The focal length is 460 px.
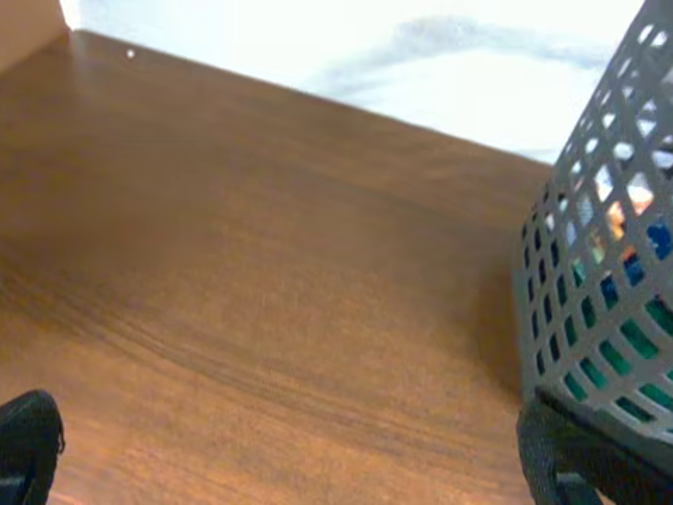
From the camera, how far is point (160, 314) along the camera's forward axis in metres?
0.368

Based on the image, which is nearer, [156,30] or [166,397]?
[166,397]

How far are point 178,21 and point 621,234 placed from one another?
57.2 centimetres

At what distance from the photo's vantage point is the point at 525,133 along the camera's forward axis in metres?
0.586

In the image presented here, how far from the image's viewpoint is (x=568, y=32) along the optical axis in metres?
0.495

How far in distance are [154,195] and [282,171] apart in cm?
14.0

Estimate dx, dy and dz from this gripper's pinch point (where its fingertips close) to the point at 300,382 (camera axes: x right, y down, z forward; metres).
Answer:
(-0.020, 0.067, 0.260)

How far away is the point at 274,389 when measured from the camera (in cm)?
34.7

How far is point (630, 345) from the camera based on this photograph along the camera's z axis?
0.255 metres

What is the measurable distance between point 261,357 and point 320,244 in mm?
133

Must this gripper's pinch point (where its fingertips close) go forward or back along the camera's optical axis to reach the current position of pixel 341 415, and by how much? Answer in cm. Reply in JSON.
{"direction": "forward", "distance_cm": 24.9}

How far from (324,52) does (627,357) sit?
0.473 m

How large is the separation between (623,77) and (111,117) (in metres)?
0.498

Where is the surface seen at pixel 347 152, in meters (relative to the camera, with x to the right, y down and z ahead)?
(0.011, -0.120, 0.547)

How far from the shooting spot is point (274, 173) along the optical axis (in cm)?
50.2

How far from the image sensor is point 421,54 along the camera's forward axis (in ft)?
1.794

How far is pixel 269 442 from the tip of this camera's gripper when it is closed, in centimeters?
25.2

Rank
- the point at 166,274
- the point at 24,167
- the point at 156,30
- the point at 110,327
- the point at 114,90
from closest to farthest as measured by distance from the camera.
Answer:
the point at 110,327
the point at 166,274
the point at 24,167
the point at 114,90
the point at 156,30

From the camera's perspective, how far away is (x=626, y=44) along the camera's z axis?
0.312 m

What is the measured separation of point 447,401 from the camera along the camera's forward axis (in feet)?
1.205

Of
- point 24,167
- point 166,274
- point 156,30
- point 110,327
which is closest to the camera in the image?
point 110,327

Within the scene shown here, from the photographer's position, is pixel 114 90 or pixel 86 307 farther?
pixel 114 90

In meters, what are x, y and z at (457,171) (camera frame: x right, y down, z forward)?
(0.144, -0.097, 0.559)

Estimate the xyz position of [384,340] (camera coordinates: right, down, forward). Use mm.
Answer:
(40, 75, 393)

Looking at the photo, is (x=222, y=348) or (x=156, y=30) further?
(x=156, y=30)

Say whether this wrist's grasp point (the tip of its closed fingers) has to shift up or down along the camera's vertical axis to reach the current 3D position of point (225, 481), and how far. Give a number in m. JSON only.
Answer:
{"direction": "down", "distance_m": 0.121}

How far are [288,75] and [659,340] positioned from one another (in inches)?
20.33
